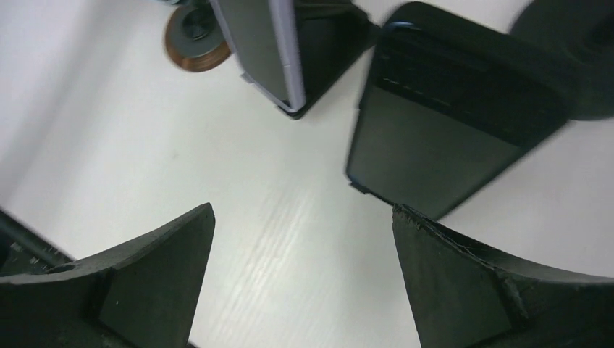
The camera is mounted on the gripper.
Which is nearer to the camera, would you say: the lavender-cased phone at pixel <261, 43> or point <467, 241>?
point <467, 241>
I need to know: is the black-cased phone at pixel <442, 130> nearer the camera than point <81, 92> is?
Yes
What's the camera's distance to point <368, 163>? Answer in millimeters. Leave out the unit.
206
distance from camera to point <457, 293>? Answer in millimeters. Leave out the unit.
86
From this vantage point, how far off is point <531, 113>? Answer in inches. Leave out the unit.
4.2
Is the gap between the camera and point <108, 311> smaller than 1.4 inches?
No
